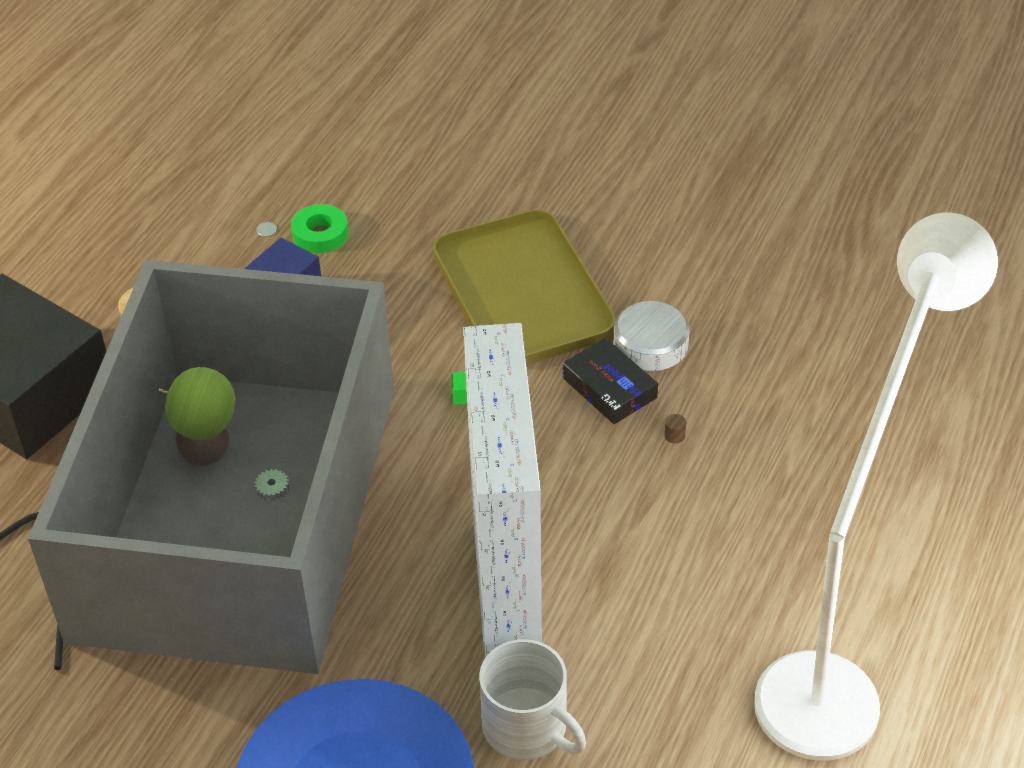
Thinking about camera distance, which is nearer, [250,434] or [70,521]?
[70,521]

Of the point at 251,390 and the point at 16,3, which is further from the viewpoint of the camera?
the point at 16,3

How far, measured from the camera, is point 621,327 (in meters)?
2.047

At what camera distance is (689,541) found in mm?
1884

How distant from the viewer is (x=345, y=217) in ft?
7.233

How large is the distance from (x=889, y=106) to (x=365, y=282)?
32.56 inches

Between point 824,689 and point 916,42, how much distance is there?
42.95 inches

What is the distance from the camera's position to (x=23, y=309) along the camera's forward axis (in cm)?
200.6

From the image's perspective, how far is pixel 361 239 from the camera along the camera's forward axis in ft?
7.236

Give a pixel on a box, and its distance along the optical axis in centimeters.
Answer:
[503, 484], 155.4 centimeters

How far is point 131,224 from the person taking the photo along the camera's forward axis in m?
2.231

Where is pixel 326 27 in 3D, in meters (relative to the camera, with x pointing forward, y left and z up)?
(2.498, 0.255, 0.491)

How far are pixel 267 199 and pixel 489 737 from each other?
83.4cm

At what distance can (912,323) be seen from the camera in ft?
4.963

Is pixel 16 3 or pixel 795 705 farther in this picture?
pixel 16 3

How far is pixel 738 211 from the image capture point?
2228 millimetres

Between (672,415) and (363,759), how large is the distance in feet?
1.704

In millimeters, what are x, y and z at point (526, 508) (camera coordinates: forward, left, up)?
(1567, -13, -108)
